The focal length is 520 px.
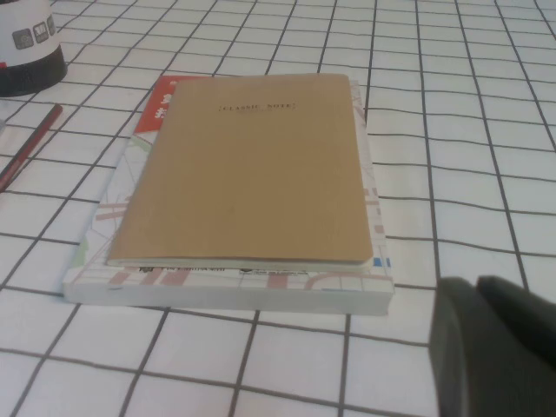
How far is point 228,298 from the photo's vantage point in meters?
0.28

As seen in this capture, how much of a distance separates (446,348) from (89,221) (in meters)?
0.28

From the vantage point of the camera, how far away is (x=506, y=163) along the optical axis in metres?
0.39

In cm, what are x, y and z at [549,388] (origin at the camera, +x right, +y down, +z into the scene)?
(4.0, 2.5, 7.6)

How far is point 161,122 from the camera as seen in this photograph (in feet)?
1.33

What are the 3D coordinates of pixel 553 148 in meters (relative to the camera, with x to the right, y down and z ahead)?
(0.218, -0.051, 0.409)

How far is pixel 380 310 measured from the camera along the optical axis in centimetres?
28.2

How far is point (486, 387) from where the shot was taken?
0.08 metres

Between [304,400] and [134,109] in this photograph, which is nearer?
[304,400]

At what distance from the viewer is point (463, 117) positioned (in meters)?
0.44

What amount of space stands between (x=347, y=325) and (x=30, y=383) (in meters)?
0.16

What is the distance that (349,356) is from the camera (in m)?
0.26

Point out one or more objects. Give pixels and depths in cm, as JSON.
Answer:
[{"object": "thicker book", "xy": [234, 291], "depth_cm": 28.0}, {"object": "counter", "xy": [453, 77], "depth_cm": 50.3}, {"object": "tan notebook", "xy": [248, 165], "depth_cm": 34.6}]

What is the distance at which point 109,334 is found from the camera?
0.28m

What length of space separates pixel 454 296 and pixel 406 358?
17.2 centimetres

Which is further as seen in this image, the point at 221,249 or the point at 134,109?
the point at 134,109

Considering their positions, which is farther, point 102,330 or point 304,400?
point 102,330

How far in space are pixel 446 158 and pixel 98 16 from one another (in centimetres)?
45.5
